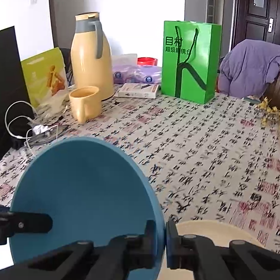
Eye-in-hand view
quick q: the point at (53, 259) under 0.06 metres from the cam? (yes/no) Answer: no
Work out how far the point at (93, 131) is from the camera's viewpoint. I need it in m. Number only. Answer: 0.621
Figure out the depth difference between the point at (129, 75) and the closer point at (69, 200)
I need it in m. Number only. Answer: 0.700
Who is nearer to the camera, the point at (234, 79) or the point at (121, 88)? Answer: point at (121, 88)
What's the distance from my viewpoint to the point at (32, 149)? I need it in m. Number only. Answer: 0.567
